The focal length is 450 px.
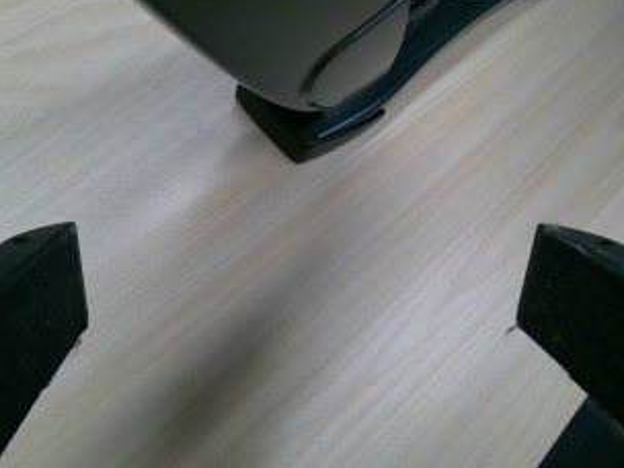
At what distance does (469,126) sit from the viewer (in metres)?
0.223

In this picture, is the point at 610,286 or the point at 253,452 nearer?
the point at 610,286

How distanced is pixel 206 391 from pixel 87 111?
0.391 ft

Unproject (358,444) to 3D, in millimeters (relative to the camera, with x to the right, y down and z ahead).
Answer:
(16, 76, 162)

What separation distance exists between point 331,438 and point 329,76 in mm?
122

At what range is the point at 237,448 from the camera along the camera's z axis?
15.0 centimetres

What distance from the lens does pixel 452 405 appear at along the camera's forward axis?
0.176 metres

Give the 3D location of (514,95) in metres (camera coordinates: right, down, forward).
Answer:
(0.102, -0.071, 0.237)

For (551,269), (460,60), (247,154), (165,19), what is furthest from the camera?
(460,60)

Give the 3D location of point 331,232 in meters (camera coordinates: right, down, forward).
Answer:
(0.008, 0.000, 0.185)

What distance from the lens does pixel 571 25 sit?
0.873 ft

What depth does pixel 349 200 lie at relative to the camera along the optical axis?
19.2 centimetres

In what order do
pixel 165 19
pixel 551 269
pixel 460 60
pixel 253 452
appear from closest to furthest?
pixel 165 19 < pixel 551 269 < pixel 253 452 < pixel 460 60

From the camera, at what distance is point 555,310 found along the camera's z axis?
90mm

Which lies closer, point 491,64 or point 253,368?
point 253,368

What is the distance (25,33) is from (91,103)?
43 millimetres

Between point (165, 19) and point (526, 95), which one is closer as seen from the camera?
point (165, 19)

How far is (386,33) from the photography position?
0.129 m

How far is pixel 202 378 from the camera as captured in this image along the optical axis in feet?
0.504

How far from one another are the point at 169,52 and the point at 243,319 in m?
0.121

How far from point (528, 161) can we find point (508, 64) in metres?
0.056

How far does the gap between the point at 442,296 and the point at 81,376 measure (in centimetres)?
14.1

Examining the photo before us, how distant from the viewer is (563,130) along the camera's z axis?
23.8 cm
